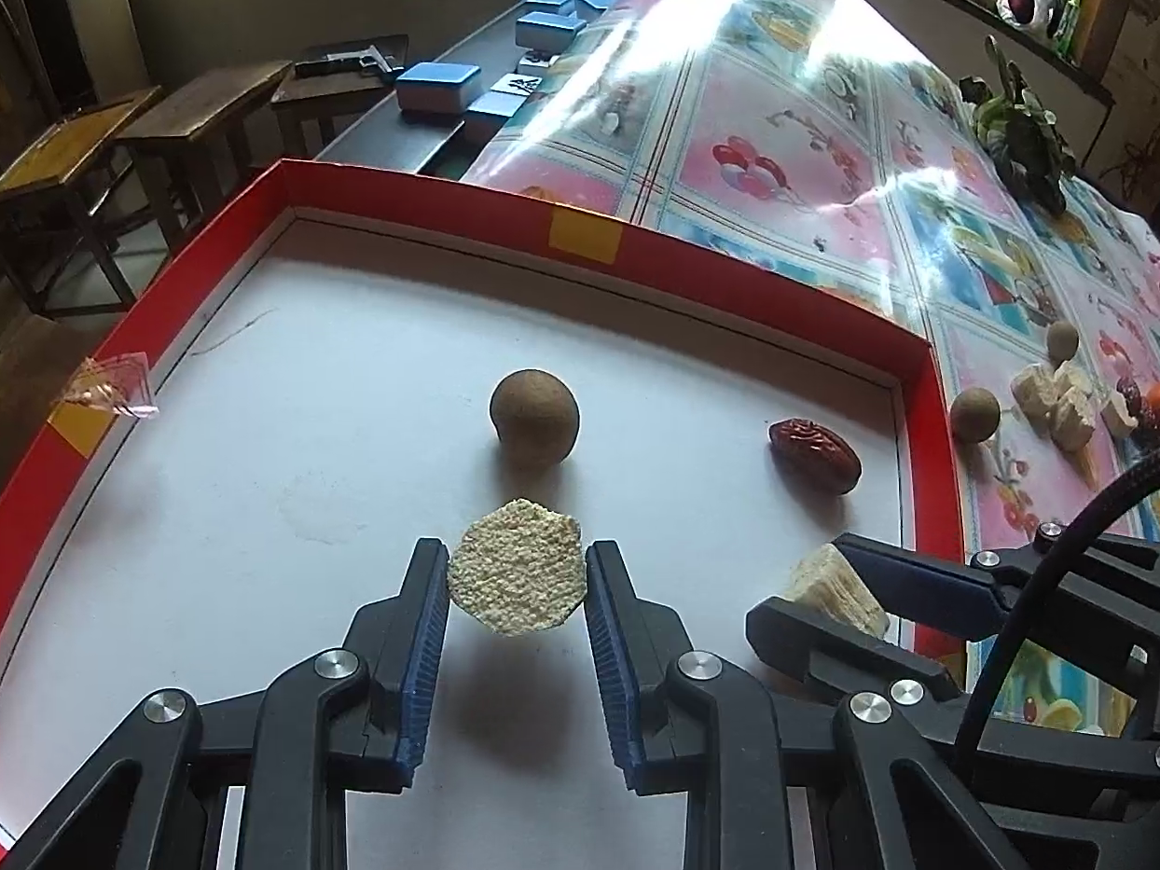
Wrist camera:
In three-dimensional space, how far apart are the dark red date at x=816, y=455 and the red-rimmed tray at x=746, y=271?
0.068 m
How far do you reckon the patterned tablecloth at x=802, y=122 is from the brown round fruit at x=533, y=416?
0.282 m
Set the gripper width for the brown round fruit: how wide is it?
0.023 m
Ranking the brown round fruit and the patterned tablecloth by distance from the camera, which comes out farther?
the patterned tablecloth
